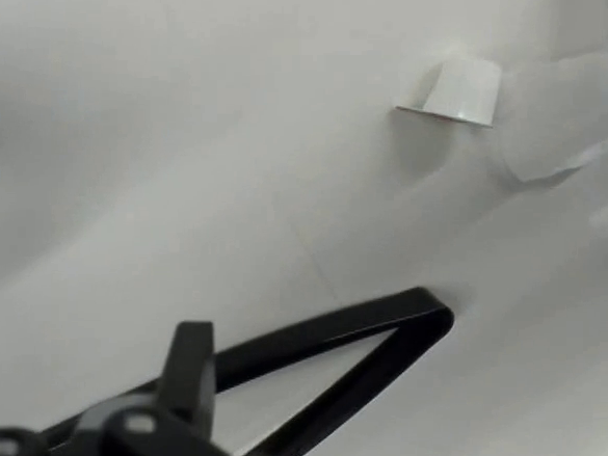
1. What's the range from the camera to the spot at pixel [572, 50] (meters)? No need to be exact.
Approximately 0.39m
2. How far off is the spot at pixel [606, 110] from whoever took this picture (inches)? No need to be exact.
Approximately 15in
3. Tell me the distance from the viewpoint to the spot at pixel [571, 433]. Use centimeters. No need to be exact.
Approximately 52cm
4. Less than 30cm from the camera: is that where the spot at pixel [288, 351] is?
No
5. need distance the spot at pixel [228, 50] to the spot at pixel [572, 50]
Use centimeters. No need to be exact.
Approximately 18cm
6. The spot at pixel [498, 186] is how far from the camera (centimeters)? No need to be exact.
Approximately 41cm
